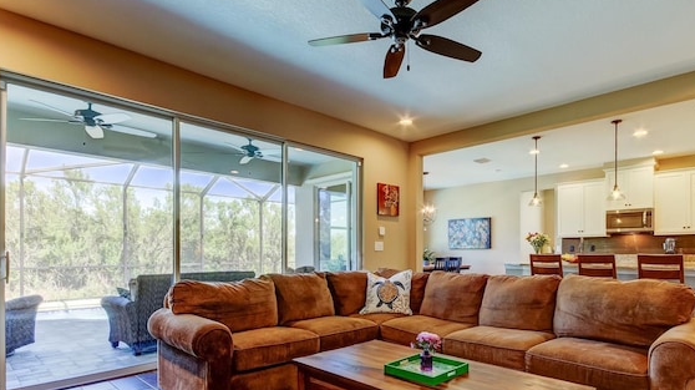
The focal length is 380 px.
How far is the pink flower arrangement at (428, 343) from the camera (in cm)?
201.8
